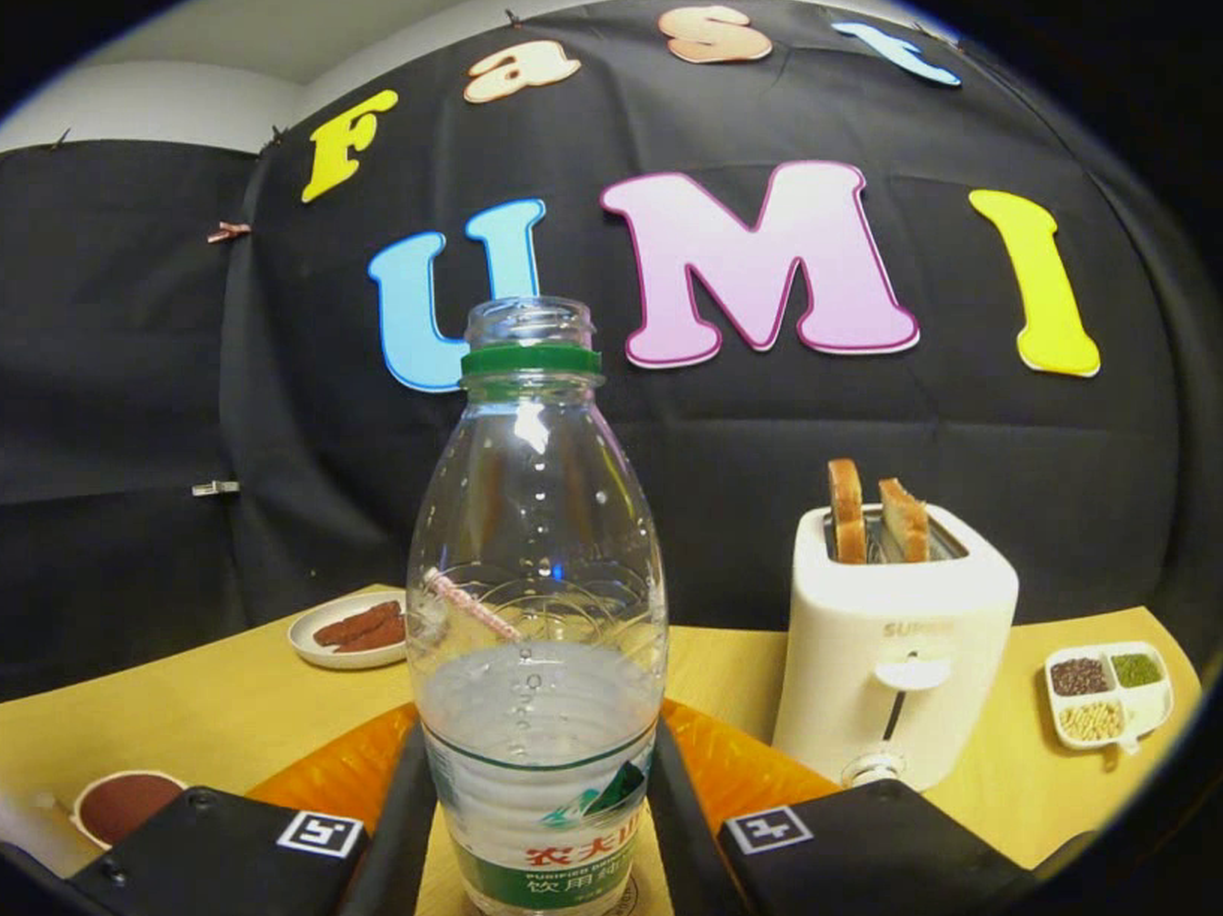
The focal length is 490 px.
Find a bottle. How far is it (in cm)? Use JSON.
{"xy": [535, 578], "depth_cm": 9.3}
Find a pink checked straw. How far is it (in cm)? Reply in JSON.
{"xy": [442, 585], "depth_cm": 9.7}
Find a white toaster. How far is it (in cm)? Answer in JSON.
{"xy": [900, 623], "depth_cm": 15.7}
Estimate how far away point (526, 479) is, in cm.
9.6
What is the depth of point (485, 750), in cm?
9.3
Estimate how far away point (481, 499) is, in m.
0.097
